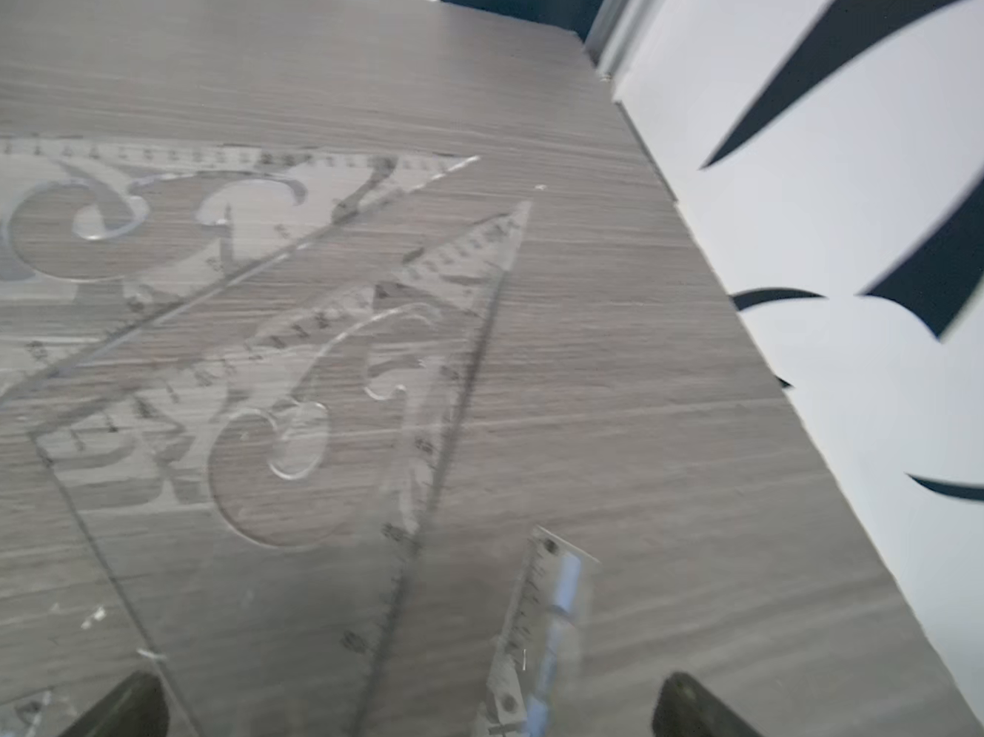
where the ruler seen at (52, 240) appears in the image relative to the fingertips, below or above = above
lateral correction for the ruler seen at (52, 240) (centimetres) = left 14.1
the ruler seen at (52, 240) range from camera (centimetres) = 18.5
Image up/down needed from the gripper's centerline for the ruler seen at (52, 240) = up
